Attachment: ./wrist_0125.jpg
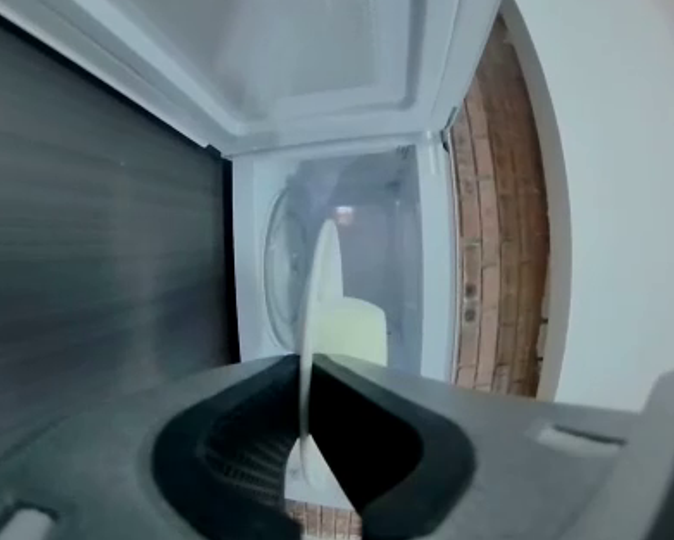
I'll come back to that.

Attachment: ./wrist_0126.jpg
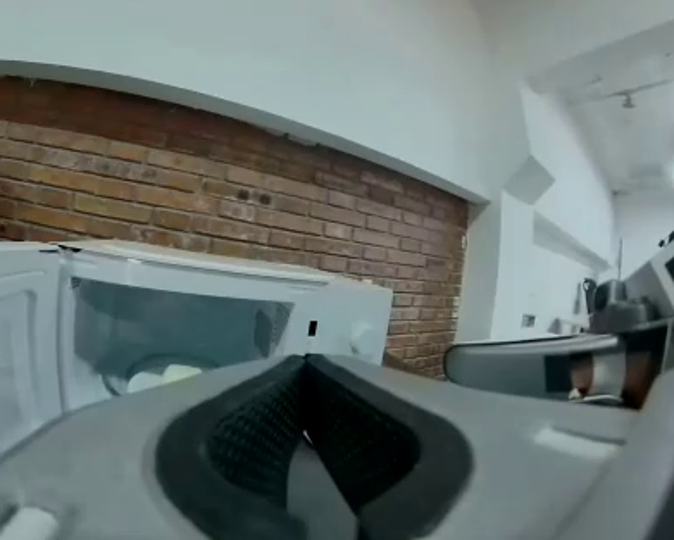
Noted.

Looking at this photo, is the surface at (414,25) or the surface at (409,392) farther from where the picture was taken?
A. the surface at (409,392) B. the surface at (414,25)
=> B
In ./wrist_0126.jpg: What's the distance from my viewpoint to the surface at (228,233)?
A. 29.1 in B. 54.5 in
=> A
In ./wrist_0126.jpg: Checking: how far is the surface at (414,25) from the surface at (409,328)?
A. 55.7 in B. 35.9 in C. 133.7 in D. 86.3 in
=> A
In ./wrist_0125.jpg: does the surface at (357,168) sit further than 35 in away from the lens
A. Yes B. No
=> B
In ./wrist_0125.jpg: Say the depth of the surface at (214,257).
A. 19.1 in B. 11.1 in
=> B
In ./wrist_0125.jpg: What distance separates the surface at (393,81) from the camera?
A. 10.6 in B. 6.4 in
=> B
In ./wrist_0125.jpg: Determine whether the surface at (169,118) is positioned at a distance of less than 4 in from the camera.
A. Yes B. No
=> B
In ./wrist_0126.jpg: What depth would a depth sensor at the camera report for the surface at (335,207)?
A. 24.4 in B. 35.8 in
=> B
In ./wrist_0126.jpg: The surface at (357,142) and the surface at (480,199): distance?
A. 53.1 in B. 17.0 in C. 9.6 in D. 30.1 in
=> D
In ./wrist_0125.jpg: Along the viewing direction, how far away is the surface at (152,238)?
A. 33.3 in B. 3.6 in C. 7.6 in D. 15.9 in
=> C
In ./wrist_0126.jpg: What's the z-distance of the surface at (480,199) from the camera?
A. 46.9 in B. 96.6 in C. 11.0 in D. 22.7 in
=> A
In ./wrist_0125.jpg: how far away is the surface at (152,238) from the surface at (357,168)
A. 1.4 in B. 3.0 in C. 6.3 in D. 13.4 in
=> D
